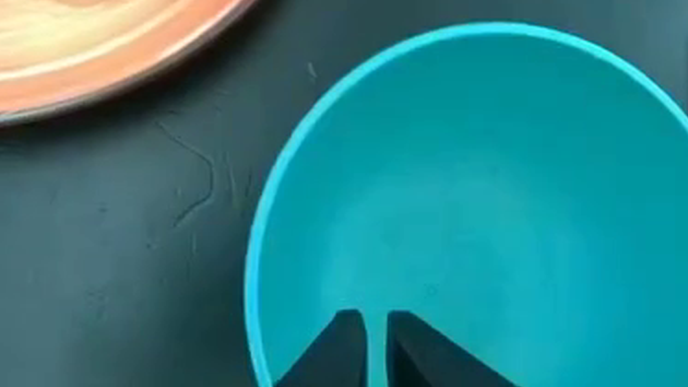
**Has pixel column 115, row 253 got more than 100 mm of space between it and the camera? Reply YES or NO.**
YES

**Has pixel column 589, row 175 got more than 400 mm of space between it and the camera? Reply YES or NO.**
NO

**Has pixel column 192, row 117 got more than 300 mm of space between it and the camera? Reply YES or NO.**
NO

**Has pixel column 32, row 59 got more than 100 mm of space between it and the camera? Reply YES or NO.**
YES

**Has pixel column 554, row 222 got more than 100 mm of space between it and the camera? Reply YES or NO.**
YES

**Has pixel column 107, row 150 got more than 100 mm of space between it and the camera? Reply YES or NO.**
YES

